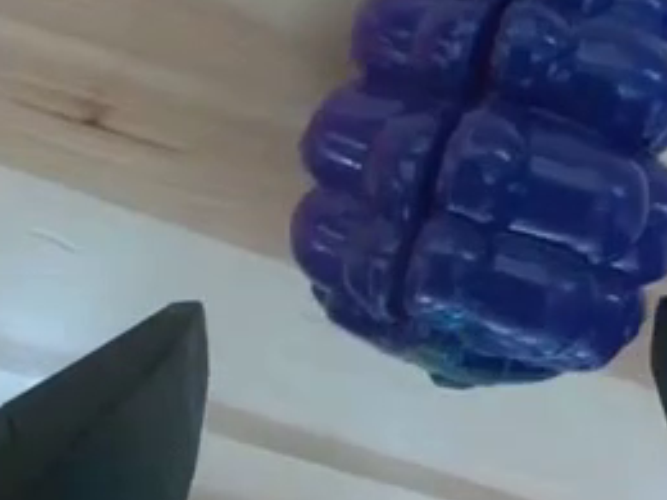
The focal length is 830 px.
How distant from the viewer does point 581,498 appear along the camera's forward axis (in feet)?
0.59

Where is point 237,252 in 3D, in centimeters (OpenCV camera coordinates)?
(-1.6, 0.0, 14.4)

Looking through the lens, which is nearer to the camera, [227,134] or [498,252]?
[498,252]

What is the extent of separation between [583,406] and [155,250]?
87 mm

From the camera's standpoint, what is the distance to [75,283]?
0.485 ft

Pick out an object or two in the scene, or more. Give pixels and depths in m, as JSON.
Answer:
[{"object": "purple grapes", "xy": [501, 119], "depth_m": 0.089}]

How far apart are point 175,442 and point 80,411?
2.0cm

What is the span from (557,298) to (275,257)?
0.212ft

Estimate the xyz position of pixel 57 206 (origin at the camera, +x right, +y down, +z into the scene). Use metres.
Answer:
(-0.046, -0.007, 0.139)

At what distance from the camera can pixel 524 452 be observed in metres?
0.17

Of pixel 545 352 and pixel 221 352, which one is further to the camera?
pixel 221 352

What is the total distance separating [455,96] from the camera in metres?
0.09

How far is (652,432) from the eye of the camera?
16.8 centimetres

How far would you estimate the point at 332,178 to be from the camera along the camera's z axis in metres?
0.10

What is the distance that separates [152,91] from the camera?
0.13 meters

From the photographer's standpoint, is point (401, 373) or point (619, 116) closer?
point (619, 116)

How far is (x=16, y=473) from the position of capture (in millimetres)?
65
